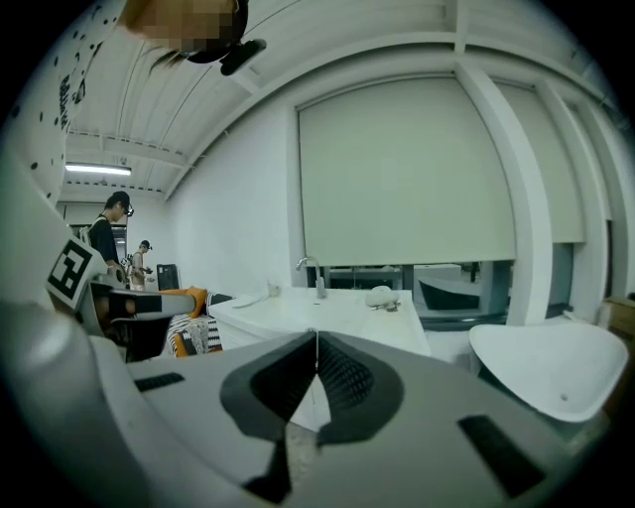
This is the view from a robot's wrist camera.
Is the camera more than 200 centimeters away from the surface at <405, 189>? no
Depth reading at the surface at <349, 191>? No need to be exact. 101 centimeters
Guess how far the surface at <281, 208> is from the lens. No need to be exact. 108 centimeters
